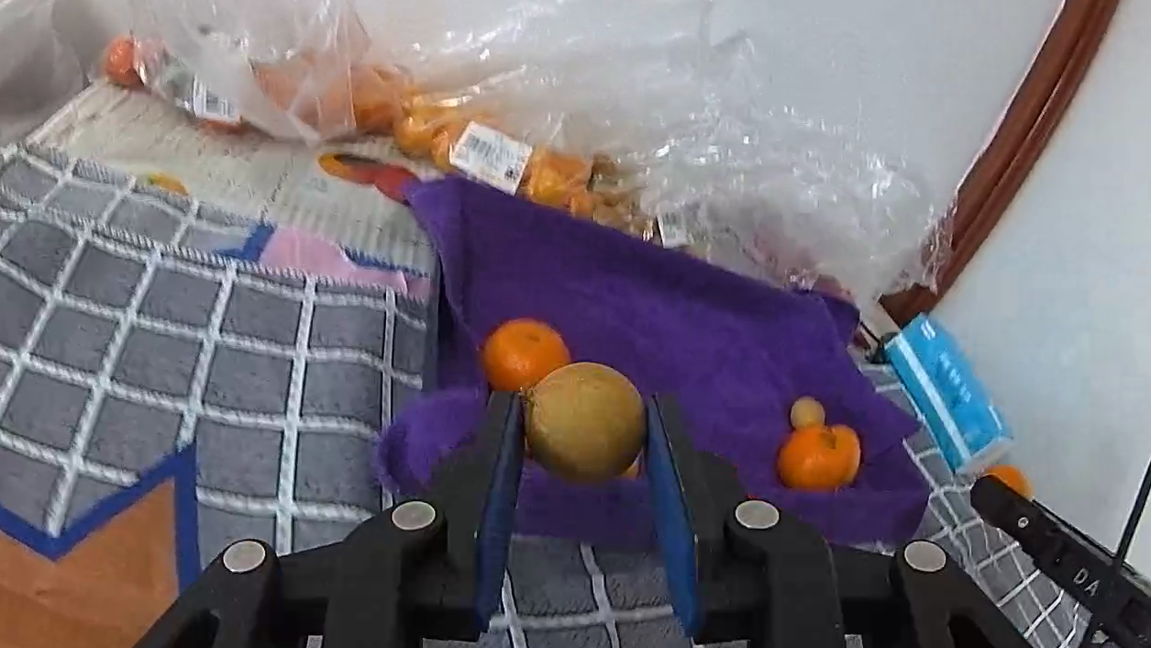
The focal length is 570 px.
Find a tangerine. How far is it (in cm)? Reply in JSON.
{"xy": [525, 353], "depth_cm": 25.1}
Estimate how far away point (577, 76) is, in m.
0.422
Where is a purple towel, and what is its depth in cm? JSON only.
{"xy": [684, 317], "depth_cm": 40.1}
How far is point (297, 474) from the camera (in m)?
0.176
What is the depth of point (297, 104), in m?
0.293
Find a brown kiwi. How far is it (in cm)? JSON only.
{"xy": [585, 422], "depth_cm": 10.9}
